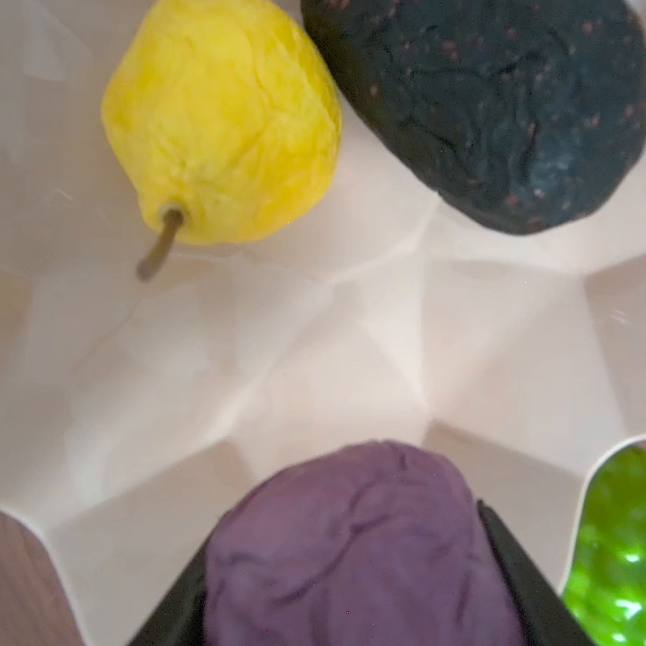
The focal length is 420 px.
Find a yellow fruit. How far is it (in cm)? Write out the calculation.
Position in the image: (220, 103)
Opposite edges: (116, 155), (325, 64)
Apparent span = sqrt((325 - 116)^2 + (155 - 64)^2) = 228 px
Physical span: about 5.2 cm
Distance from the camera = focal length * physical span / apparent span = 420 * 5.2 / 228 = 9.6 cm
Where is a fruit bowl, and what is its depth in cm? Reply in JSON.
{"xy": [589, 339], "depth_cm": 13.7}
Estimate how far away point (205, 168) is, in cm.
9.3
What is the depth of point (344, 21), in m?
0.092
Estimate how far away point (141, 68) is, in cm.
9.0
